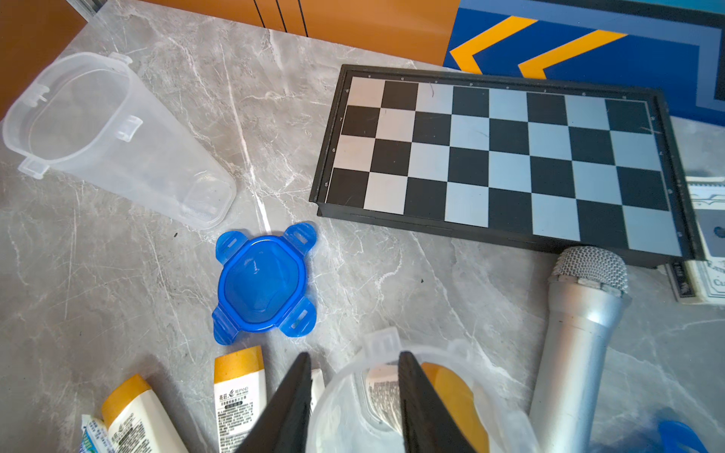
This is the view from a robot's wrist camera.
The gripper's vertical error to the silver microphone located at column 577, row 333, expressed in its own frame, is 0.066 m down.
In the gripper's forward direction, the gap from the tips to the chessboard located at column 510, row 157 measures 0.171 m.
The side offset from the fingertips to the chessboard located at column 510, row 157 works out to 0.141 m to the right.
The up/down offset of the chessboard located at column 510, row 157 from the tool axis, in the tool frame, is 0.033 m up.
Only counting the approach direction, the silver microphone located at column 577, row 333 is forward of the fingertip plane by 0.072 m.
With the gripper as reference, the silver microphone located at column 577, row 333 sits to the right.
